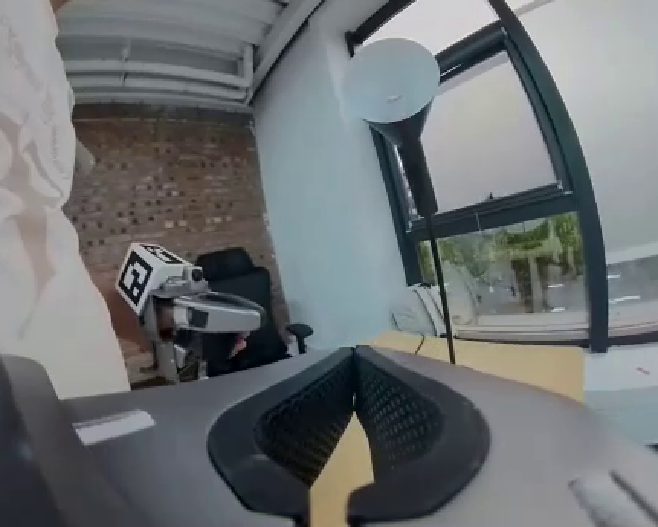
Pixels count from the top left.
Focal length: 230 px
- The point at (342, 51) and the point at (264, 236): which of them is farther from the lens? Reply in plain English.
- The point at (264, 236), I'd say.
- Say the depth of the point at (327, 35). Reply in plain English.
- Looks like 108.5 centimetres.
- Quick one: depth of the point at (158, 300)? Reply in plain English.
- Roughly 24.2 centimetres from the viewpoint.
